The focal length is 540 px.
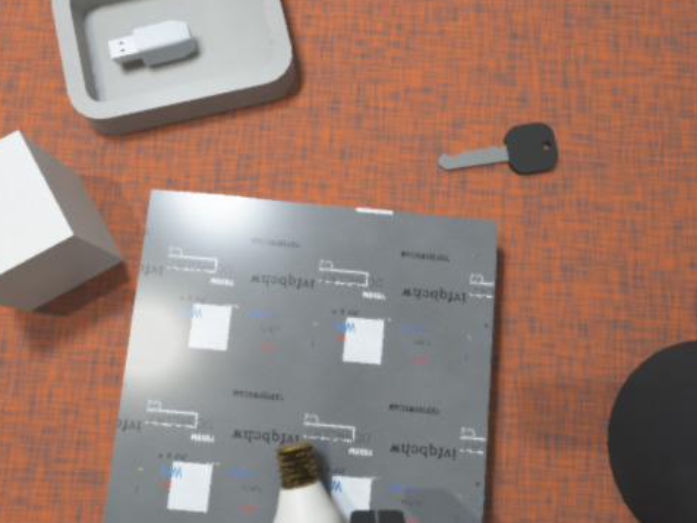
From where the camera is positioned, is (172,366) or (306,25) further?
(306,25)

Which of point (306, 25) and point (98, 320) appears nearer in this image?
point (98, 320)

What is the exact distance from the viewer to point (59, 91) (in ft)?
0.830

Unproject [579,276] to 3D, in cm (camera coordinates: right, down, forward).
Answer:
(10.1, 0.7, 23.8)

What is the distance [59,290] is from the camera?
0.230 metres

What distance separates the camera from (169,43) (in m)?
0.241

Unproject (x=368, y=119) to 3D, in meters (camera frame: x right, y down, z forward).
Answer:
(0.009, -0.064, 0.251)

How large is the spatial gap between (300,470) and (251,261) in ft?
0.267

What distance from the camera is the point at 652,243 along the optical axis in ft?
0.789

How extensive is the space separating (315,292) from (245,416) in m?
0.054

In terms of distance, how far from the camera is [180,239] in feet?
0.707

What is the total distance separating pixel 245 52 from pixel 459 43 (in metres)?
0.099

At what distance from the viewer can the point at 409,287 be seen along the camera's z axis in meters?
0.212

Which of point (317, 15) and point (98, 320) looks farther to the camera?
point (317, 15)

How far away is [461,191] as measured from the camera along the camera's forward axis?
0.803ft

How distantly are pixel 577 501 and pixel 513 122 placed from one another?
167 millimetres

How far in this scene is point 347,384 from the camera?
0.205 m
